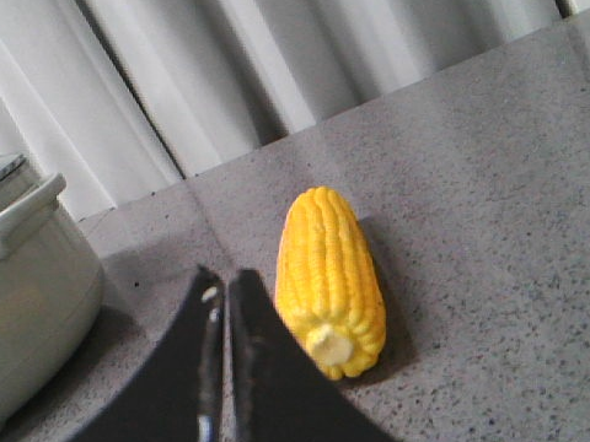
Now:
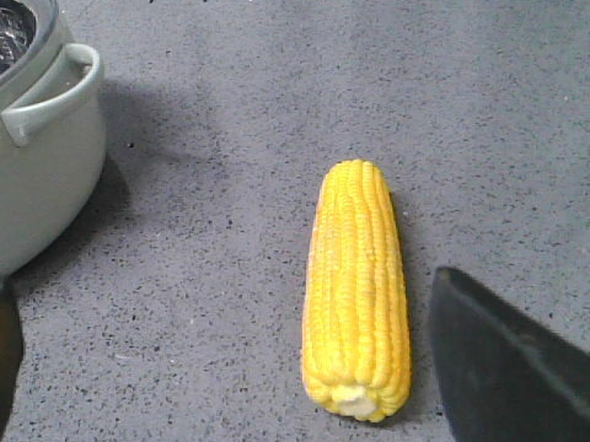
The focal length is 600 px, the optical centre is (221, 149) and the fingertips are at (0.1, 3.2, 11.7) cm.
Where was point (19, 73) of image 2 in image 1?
out of view
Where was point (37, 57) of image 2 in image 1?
[4, 186]
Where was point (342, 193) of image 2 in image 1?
[296, 208]
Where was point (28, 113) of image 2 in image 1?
[0, 222]
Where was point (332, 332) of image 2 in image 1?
[287, 288]
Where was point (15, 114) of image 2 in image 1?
out of view
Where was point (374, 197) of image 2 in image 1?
[324, 199]
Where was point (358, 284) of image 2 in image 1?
[309, 249]
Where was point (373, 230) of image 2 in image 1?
[322, 216]
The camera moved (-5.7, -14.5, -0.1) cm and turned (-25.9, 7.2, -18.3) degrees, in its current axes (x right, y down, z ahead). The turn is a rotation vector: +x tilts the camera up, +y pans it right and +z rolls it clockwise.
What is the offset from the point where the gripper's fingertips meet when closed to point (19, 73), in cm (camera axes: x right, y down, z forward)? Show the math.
Same point in image 1: out of view, so can't triangulate
Estimated depth: about 33.0 cm
Right of the camera = (x - centre x) * depth / focal length = (19 - 221) * 33.0 / 600 = -11.1 cm
Down from the camera = (y - centre y) * depth / focal length = (73 - 149) * 33.0 / 600 = -4.2 cm
Offset = (right, down, depth) - fingertips = (-11.1, -4.2, 33.0) - (0.1, 3.2, 11.7) = (-11.2, -7.4, 21.3) cm
Between the fingers? no
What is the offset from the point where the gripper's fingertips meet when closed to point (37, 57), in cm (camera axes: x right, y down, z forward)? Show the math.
Same point in image 1: (4, 186)
Lens distortion: small
With the camera's turn undone = (4, 186) rotated by (25.9, -7.2, 18.3) degrees = (-69, -200)
Shift in y = -200 - 57 = -257 px
Pixels from centre = -200 - 149 = -349 px
Depth = (focal length * move down - pixels from centre * move ahead) / shift = (600 * (-14.5) - (-349) * (-0.1)) / (-257) = (-8700 - 34.9) / (-257) = -8734.9 / (-257) = 34.0 cm
Right of the camera = (x - centre x) * depth / focal length = (37 - 221) * 34.0 / 600 = -10.4 cm
Down from the camera = (y - centre y) * depth / focal length = (57 - 149) * 34.0 / 600 = -5.2 cm
Offset = (right, down, depth) - fingertips = (-10.4, -5.2, 34.0) - (0.1, 3.2, 11.7) = (-10.5, -8.4, 22.3) cm
Between the fingers? no
